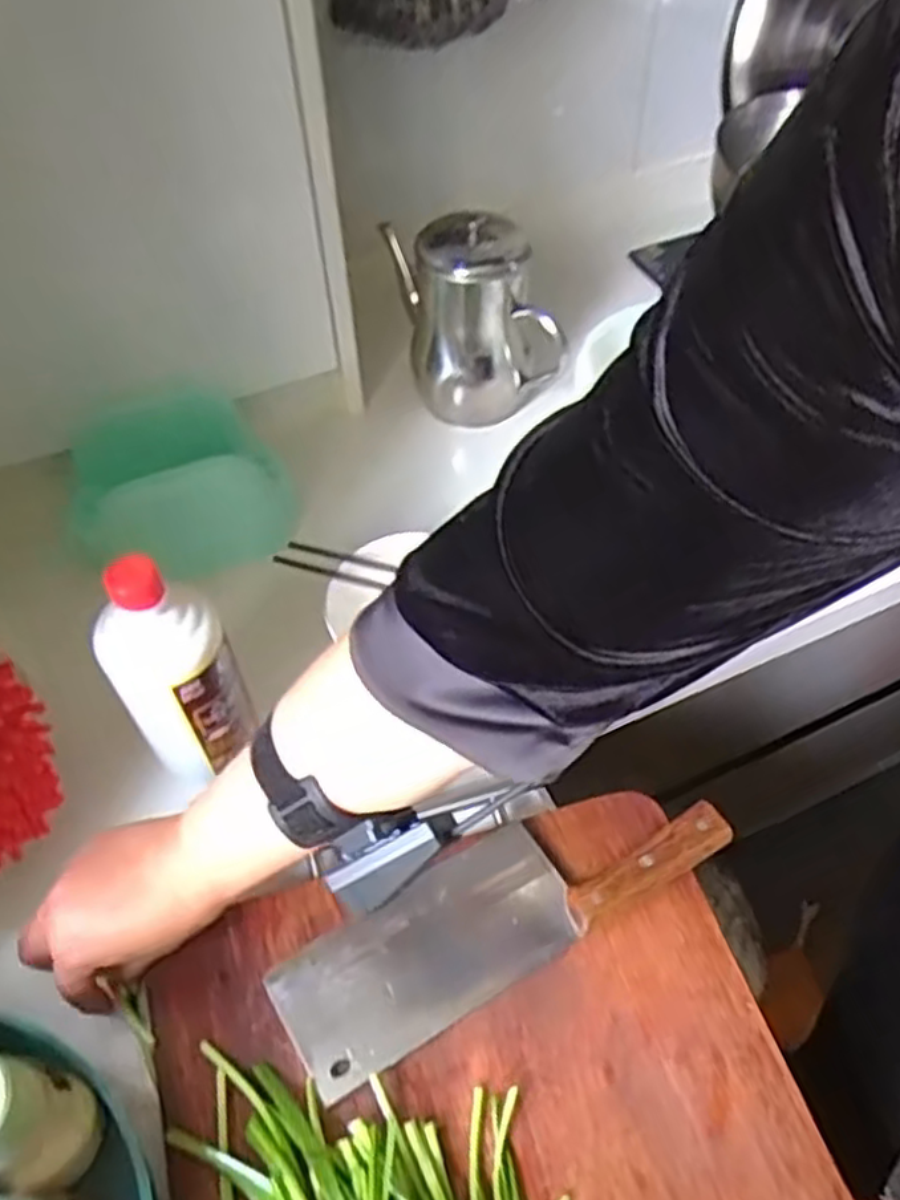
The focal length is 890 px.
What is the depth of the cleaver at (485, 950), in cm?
55.9
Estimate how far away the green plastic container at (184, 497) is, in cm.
78.4
